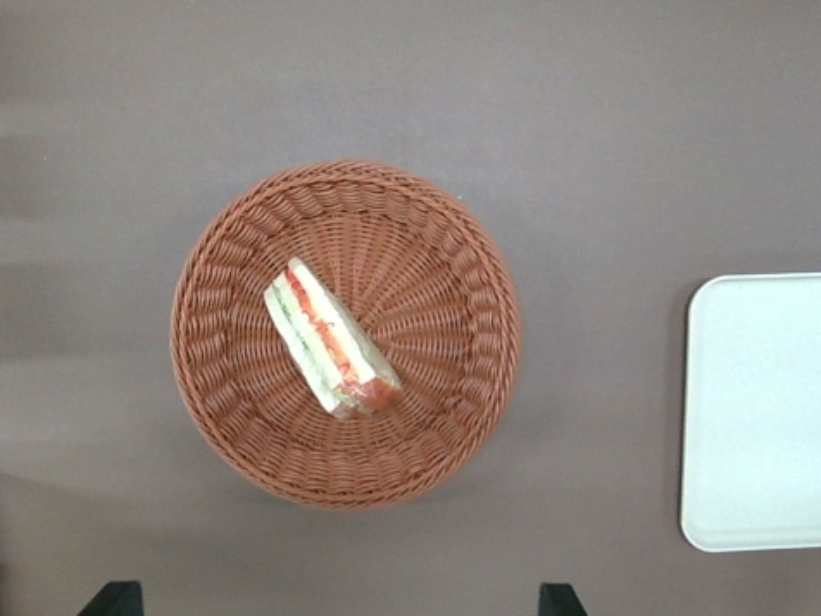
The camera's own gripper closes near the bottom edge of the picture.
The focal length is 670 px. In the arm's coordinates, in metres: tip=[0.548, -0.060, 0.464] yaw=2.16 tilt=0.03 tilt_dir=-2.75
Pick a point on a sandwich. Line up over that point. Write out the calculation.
Sandwich: at (330, 340)
Going straight down, the gripper lands at: (374, 386)
Error right in the image: about -0.034 m
Error up in the image: about 0.034 m
Image right, in the arm's axes = (cos(yaw), sin(yaw)) = (cos(2.16), sin(2.16)) = (-0.556, 0.831)
Image up, in the arm's axes = (-sin(yaw), cos(yaw)) = (-0.831, -0.556)
Move = error right * image right + error up * image up = -0.034 * (-0.556, 0.831) + 0.034 * (-0.831, -0.556) = (-0.009, -0.047) m
New position = tip + move = (0.548, -0.060) + (-0.009, -0.047) = (0.539, -0.107) m
Distance to move = sqrt((-0.009)^2 + (-0.047)^2) = 0.048 m
Lined up to begin with (within 0.02 m)? 0.048 >= 0.02, so no
